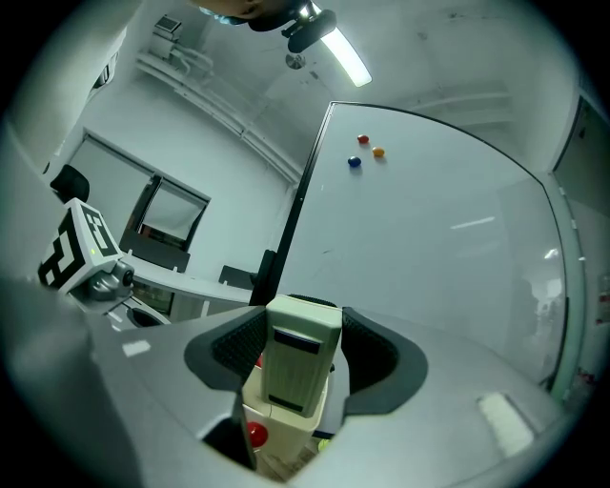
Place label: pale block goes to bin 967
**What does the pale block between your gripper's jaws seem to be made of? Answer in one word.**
Plastic

**Find the depth of the spot at pixel 212,191. Use m. A rough figure will do.**
1.8

**What is the depth value of the spot at pixel 200,218? Use m. A rough figure will do.**
1.7

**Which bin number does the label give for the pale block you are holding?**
The label says it goes to bin 967.

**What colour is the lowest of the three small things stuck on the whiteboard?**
It is dark blue.

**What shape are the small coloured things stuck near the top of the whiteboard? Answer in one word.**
Round

**Would you say the spot at pixel 348,249 lies more than 0.3 meters from where the camera is? Write 1 for yes and 0 for no.**
0

